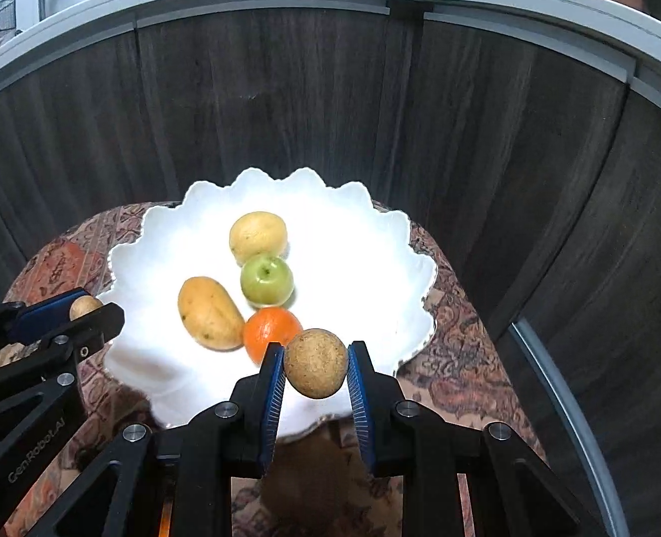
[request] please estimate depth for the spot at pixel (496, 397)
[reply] Maybe 22.7cm.
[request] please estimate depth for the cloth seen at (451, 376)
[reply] Maybe 24.3cm.
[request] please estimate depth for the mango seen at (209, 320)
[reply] Maybe 23.2cm.
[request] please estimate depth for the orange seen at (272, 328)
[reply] Maybe 22.0cm.
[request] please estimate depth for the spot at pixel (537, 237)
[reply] Maybe 30.2cm.
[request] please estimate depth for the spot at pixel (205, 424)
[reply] Maybe 6.8cm.
